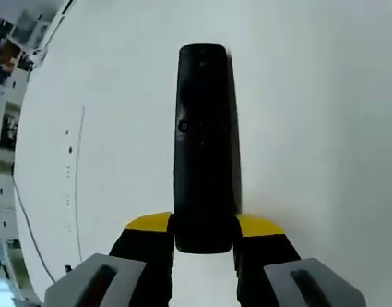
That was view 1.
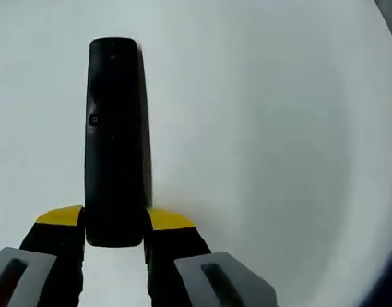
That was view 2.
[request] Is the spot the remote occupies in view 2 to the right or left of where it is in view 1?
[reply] left
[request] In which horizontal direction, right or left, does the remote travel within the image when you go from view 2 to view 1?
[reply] right
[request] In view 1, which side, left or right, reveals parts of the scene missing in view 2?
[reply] left
